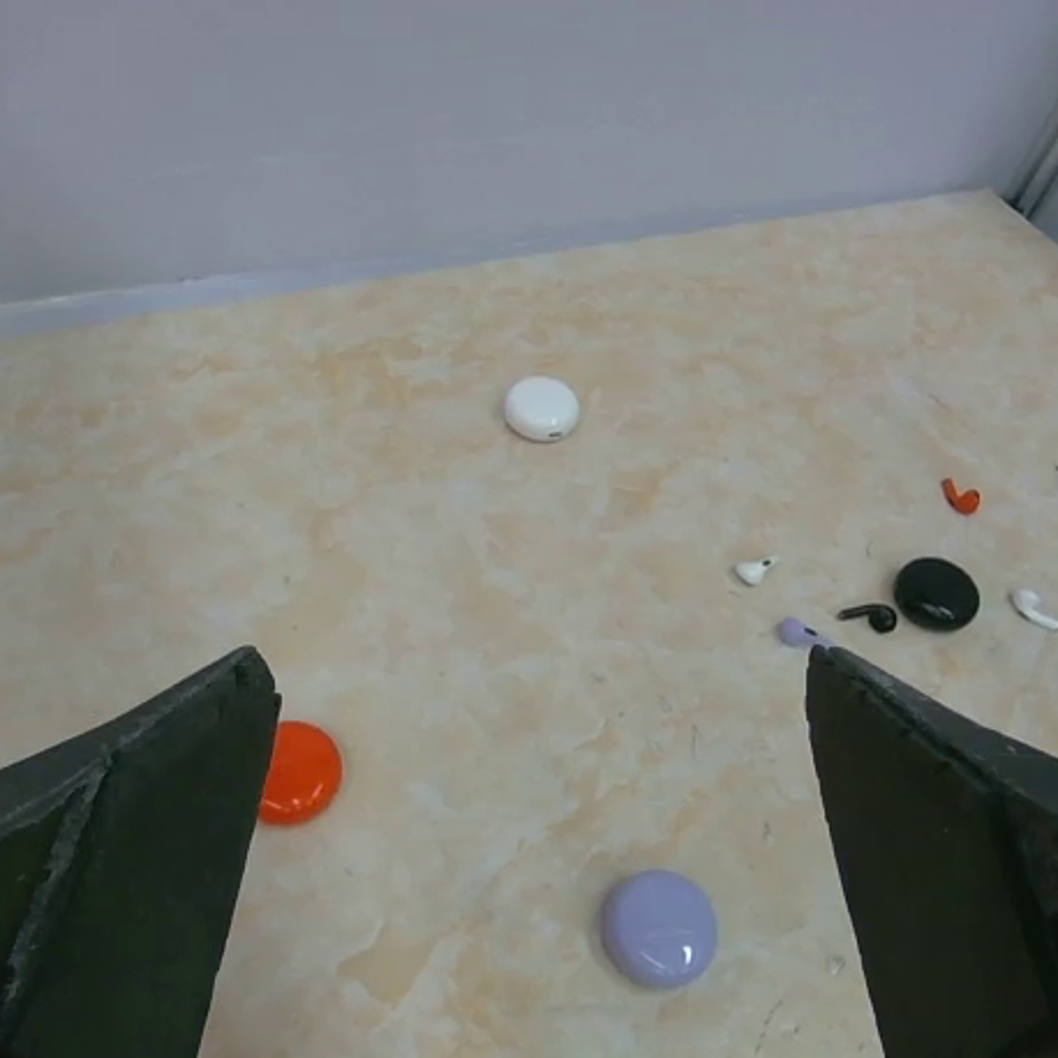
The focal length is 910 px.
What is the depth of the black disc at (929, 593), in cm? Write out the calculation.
Real span ≈ 5.0 cm
Edges: (895, 593), (978, 593)
Apparent span = 978 - 895 = 83 px
Depth = focal length × real span / apparent span = 910 × 5.0 / 83 = 54.8 cm
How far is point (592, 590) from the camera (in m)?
0.52
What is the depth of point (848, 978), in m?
0.41
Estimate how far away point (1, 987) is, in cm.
7.4
